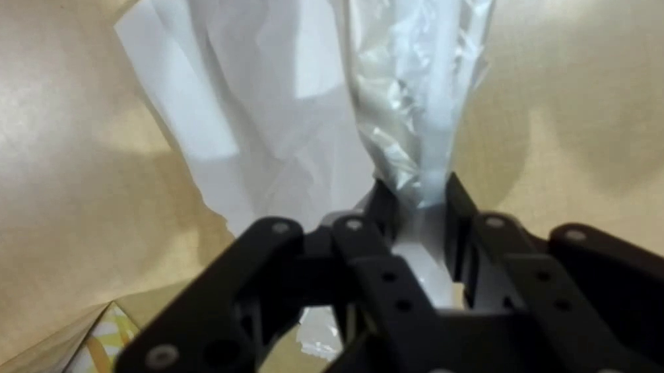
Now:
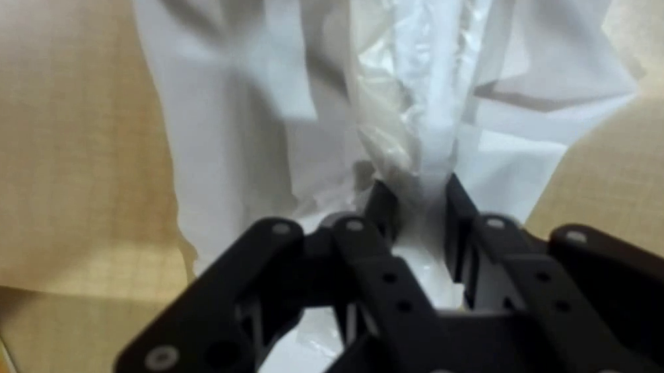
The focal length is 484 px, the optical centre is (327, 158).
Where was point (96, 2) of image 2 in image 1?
[115, 87]
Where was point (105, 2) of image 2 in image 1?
[120, 84]
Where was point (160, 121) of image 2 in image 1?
[181, 143]
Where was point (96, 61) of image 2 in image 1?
[129, 122]
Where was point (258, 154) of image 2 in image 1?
[249, 138]
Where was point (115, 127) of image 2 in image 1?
[156, 159]
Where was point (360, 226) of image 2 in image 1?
on the gripper
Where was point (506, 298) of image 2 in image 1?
on the gripper
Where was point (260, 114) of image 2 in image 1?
[239, 112]
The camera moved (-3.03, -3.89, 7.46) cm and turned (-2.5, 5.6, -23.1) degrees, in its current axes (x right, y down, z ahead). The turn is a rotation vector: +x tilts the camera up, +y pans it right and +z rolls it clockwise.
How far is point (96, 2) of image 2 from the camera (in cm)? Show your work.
Match in image 1: (115, 87)
Lens distortion: small
Corrected for the turn = (115, 87) rotated by (2.5, -5.6, 23.1) degrees = (107, -30)
Parallax in y = -30 − 2 = -32 px
Pixels from centre = -30 − 158 = -188 px
Depth = (focal length × move down − pixels from centre × move ahead) / parallax = (484 × (-3.89) − (-188) × 7.46) / (-32) = (-1882.76 − (-1402.48)) / (-32) = -480.28 / (-32) = 15.0 cm
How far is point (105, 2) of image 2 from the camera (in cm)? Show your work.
Match in image 1: (120, 84)
Lens distortion: small
Corrected for the turn = (120, 84) rotated by (2.5, -5.6, 23.1) degrees = (114, -31)
Parallax in y = -31 − 2 = -33 px
Pixels from centre = -31 − 158 = -189 px
Depth = (focal length × move down − pixels from centre × move ahead) / parallax = (484 × (-3.89) − (-189) × 7.46) / (-33) = (-1882.76 − (-1409.94)) / (-33) = -472.82 / (-33) = 14.3 cm
